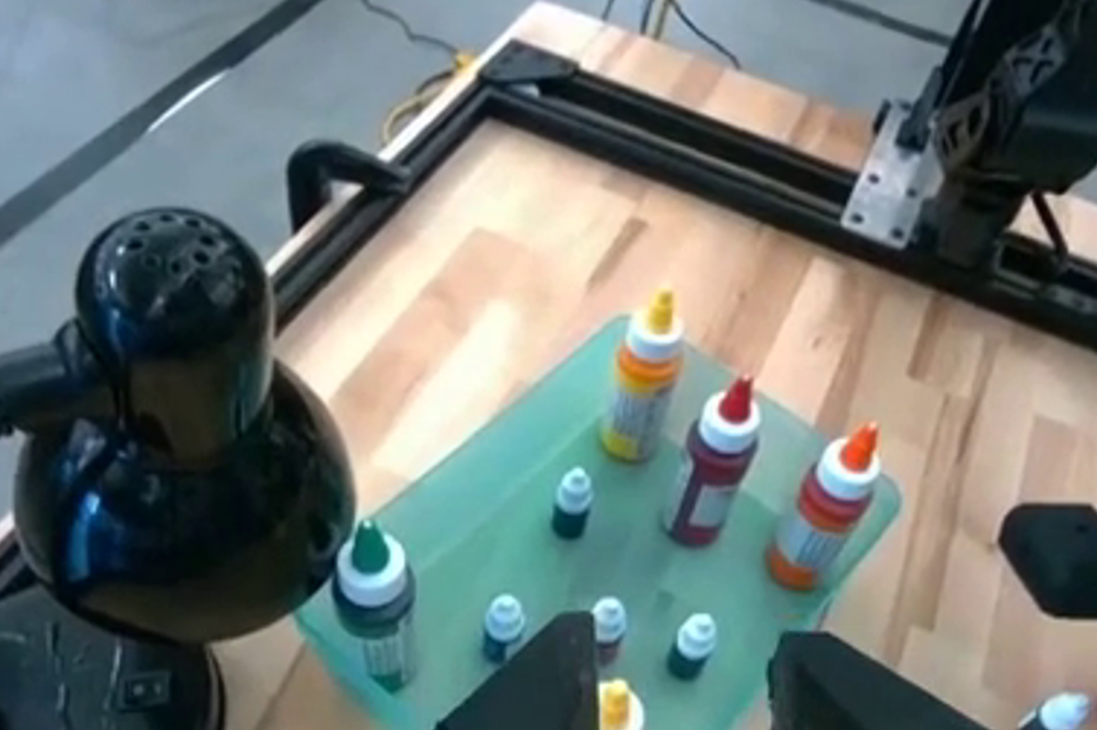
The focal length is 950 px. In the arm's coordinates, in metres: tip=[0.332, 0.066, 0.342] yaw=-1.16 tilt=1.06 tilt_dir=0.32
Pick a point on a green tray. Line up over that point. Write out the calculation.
Green tray: at (542, 562)
Going straight down, the gripper lands: below the image
Gap right in the image ≈ 0.002 m
Gap up in the image ≈ 0.242 m
Image right, in the arm's axes = (cos(yaw), sin(yaw)) = (cos(-1.16), sin(-1.16)) = (0.399, -0.917)
Image up, in the arm's axes = (-sin(yaw), cos(yaw)) = (0.917, 0.399)
Move = gap right × image right + gap up × image up = 0.002 × (0.399, -0.917) + 0.242 × (0.917, 0.399) = (0.223, 0.095) m
Goal = tip + move = (0.332, 0.066) + (0.223, 0.095) = (0.555, 0.161) m
Distance to move = √(0.223² + 0.095²) = 0.242 m
Already lined up (within 0.02 m)? 0.242 ≥ 0.02, so no
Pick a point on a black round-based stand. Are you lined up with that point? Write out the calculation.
Black round-based stand: at (152, 487)
Going straight down, the gripper lands: below the image
Gap right in the image ≈ -0.144 m
Gap up in the image ≈ 0.158 m
Image right, in the arm's axes = (cos(yaw), sin(yaw)) = (cos(-1.16), sin(-1.16)) = (0.399, -0.917)
Image up, in the arm's axes = (-sin(yaw), cos(yaw)) = (0.917, 0.399)
Move = gap right × image right + gap up × image up = -0.144 × (0.399, -0.917) + 0.158 × (0.917, 0.399) = (0.087, 0.195) m
Goal = tip + move = (0.332, 0.066) + (0.087, 0.195) = (0.419, 0.261) m
Distance to move = √(0.087² + 0.195²) = 0.214 m
Lined up (within 0.02 m)? 0.214 ≥ 0.02, so no
